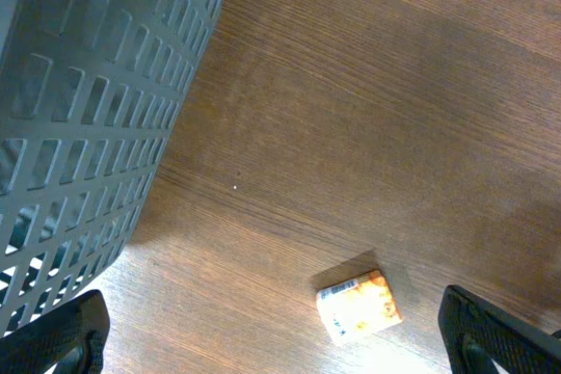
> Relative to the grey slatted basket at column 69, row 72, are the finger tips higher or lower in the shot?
lower
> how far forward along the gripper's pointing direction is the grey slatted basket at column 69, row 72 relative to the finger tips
around 88 mm
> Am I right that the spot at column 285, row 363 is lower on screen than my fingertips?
yes
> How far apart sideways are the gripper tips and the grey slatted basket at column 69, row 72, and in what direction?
93 mm to the left
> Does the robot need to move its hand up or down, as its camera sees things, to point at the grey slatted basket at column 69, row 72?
up
